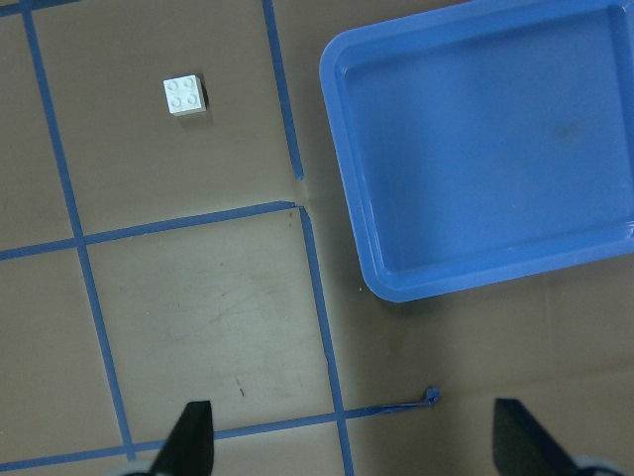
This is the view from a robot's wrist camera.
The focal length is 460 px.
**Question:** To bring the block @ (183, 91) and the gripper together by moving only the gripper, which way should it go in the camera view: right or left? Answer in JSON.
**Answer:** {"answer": "left"}

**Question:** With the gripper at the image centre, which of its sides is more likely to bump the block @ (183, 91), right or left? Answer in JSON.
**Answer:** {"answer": "left"}

